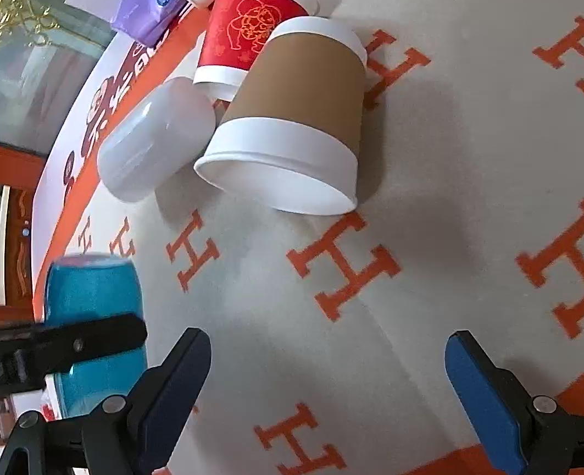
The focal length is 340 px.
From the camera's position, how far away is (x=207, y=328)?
223 millimetres

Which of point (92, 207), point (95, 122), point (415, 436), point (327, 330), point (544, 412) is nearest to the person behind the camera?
point (544, 412)

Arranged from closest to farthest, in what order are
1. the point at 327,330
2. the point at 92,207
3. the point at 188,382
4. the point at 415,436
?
the point at 188,382 → the point at 415,436 → the point at 327,330 → the point at 92,207

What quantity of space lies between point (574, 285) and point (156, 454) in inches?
6.47

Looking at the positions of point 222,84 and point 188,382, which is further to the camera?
point 222,84

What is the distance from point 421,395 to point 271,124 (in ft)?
0.447

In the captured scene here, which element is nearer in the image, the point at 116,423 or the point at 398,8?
the point at 116,423

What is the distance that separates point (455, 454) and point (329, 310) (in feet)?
0.325

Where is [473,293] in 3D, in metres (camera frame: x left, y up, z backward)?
(-0.079, -0.025, -0.131)

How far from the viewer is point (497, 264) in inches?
4.99

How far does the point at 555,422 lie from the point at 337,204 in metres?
0.131

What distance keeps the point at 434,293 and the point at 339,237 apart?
0.057 m

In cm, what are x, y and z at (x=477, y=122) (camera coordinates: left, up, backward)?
(-8.9, 5.7, -13.9)

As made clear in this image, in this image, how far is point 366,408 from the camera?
15.1 cm

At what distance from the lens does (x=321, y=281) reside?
17.6 cm

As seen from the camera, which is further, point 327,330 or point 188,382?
point 327,330

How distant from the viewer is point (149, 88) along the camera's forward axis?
0.340 meters

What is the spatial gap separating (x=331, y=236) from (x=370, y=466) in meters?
0.126

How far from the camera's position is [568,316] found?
0.341 ft

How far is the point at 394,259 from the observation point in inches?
6.10

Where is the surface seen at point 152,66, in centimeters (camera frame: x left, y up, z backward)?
(17.6, 21.0, -35.2)

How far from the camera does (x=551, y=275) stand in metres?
0.111

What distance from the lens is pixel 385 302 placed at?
0.154 m
